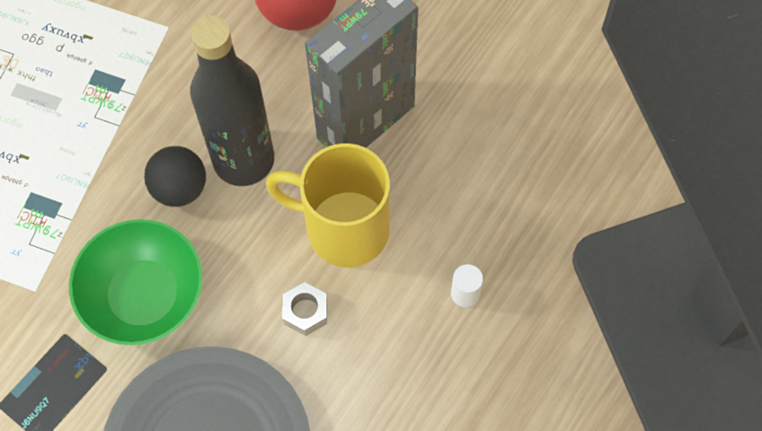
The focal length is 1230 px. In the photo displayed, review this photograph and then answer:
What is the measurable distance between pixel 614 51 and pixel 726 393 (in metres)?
0.315

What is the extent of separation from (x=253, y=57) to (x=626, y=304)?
0.434m

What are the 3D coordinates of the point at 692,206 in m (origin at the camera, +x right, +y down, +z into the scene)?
(0.257, -0.008, 1.013)

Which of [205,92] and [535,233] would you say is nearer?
[205,92]

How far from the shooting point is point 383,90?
3.603 ft

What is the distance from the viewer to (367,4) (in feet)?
3.355

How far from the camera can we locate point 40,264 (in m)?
1.130

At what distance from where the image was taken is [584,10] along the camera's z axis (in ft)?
4.033

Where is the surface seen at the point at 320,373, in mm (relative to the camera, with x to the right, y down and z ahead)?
(-54, 140, 1089)

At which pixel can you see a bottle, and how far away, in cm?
(229, 107), 102.1 cm

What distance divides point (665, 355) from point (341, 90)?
369 millimetres

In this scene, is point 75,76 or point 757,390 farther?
point 75,76

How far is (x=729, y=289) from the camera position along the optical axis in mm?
994

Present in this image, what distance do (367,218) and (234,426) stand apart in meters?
0.218

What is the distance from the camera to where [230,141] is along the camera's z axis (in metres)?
1.068

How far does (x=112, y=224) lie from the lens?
3.630ft

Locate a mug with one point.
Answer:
(341, 198)

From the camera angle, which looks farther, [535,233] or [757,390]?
[535,233]

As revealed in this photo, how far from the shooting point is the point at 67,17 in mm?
1231
